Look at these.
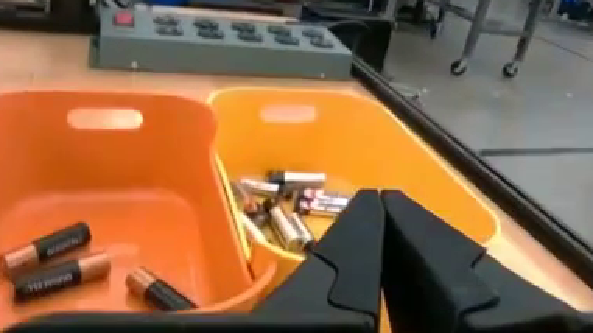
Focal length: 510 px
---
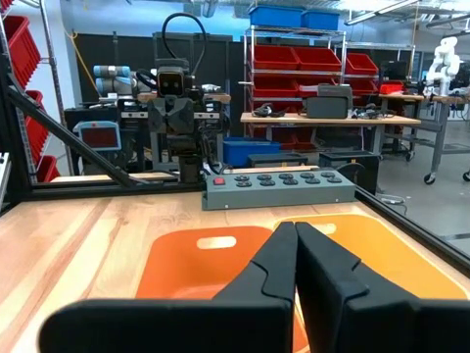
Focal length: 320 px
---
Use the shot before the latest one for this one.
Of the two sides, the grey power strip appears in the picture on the left.
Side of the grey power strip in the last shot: right.
